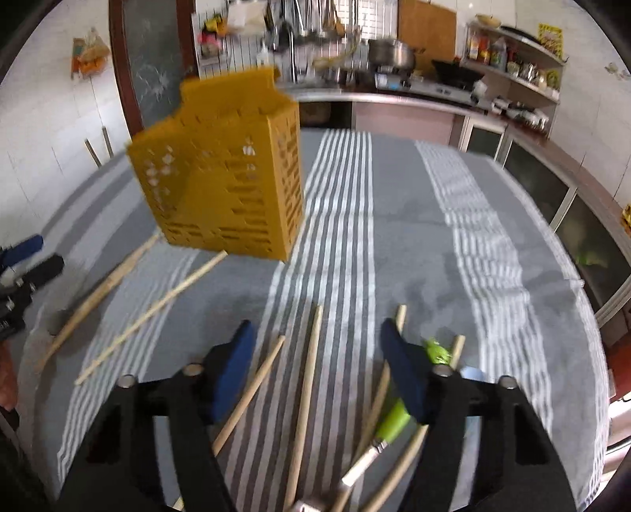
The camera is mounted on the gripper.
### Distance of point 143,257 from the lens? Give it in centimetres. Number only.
22.7

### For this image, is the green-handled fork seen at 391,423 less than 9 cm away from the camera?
No

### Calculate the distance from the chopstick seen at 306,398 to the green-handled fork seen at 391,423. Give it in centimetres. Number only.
5.8

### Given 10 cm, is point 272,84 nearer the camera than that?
No

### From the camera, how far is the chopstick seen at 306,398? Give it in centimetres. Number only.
13.9

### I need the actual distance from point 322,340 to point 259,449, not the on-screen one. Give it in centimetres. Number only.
9.1

